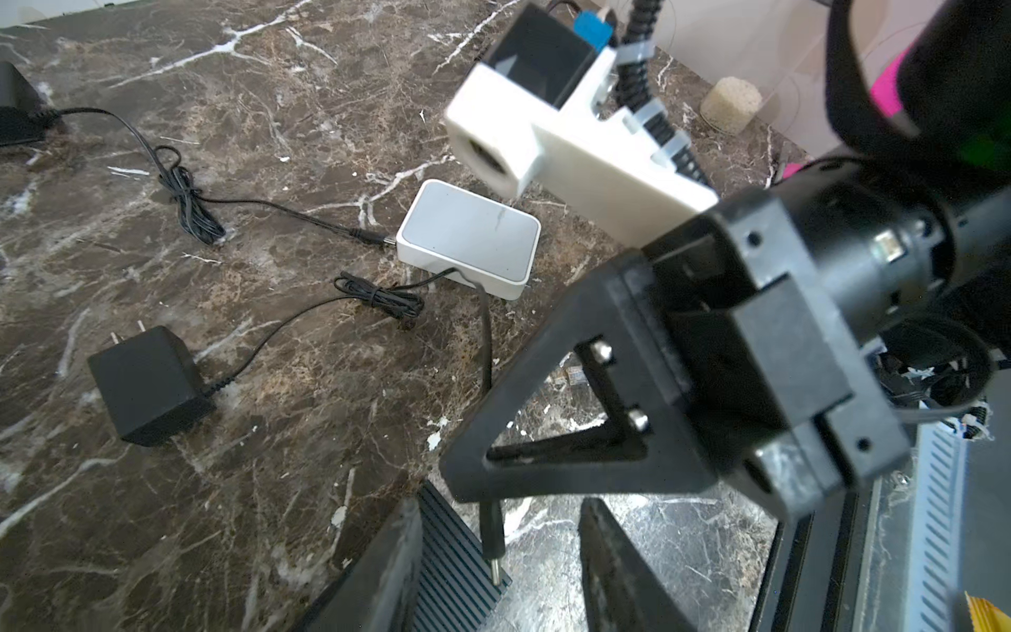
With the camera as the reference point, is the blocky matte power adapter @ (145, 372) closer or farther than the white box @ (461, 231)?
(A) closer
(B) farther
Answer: (A) closer
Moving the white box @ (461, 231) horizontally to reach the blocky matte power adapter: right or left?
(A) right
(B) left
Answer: (B) left
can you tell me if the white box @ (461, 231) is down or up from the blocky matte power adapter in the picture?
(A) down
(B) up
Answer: (B) up
